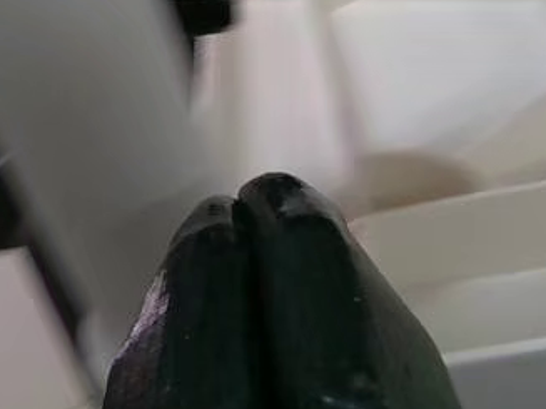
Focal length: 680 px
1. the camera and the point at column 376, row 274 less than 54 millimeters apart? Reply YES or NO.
NO.
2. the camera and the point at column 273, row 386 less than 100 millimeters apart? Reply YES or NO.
YES.
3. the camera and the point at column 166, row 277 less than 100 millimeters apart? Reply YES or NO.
YES.
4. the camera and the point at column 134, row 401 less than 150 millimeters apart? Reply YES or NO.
YES.
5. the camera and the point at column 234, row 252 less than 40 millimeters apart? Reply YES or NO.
NO.
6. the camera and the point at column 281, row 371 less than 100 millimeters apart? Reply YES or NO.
YES.
